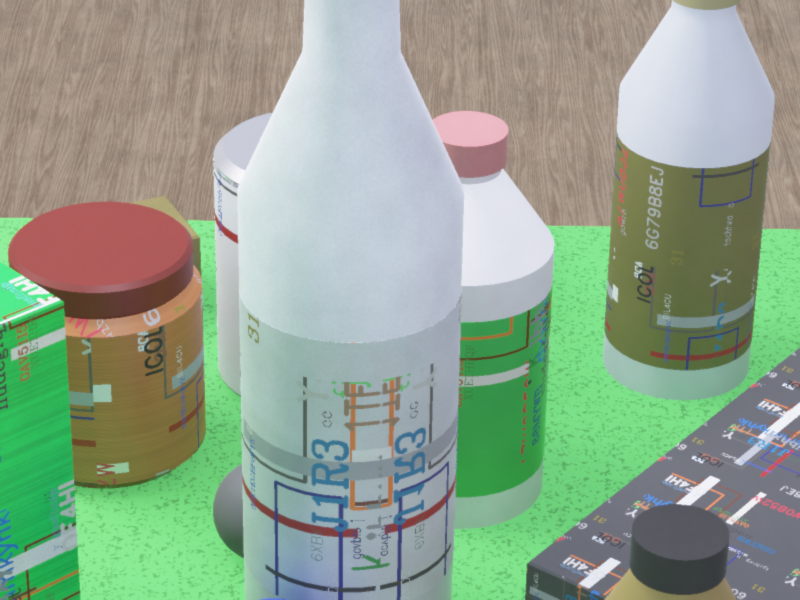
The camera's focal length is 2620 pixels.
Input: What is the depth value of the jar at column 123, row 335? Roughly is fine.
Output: 1013 millimeters
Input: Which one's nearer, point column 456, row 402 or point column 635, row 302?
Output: point column 456, row 402
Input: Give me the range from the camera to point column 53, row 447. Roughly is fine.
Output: 881 millimeters
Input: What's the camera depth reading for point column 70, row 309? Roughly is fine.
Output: 1010 millimeters
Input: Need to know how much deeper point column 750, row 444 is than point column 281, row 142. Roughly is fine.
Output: 131 millimeters
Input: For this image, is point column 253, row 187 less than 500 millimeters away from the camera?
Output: no
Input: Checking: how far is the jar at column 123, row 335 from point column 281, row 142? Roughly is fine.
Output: 186 millimeters
